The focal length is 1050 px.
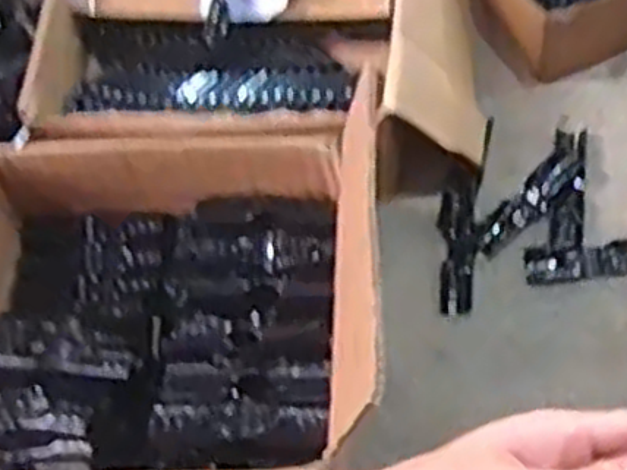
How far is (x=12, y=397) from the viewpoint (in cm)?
82.9

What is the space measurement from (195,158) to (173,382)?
0.21 m

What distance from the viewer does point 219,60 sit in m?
1.03

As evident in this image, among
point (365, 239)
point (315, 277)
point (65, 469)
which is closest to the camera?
point (365, 239)

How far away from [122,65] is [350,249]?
394mm

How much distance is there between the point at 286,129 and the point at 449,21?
0.794 feet

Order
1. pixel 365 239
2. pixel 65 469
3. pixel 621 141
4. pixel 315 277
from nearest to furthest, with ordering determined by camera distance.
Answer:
pixel 365 239, pixel 65 469, pixel 315 277, pixel 621 141

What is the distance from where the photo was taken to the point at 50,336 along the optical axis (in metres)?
0.88

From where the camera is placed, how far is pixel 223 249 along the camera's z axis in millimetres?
933

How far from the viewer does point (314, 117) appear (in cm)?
90.2

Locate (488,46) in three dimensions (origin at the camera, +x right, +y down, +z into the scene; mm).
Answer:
(182, -196, 1083)

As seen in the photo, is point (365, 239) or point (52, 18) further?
point (52, 18)

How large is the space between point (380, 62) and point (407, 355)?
10.74 inches

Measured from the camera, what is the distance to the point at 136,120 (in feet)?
3.07

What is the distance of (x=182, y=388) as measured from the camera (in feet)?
2.62

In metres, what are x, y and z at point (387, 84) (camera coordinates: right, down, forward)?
(0.065, -0.131, 0.917)

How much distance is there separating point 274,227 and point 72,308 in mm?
186

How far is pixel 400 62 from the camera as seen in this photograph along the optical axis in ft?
3.09

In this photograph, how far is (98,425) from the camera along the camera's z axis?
0.82 m

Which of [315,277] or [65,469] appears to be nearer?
[65,469]

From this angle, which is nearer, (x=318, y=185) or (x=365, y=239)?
(x=365, y=239)

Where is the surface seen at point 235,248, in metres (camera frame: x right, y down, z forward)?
(-0.067, 0.012, 0.932)

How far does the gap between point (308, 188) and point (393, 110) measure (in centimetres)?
10.0
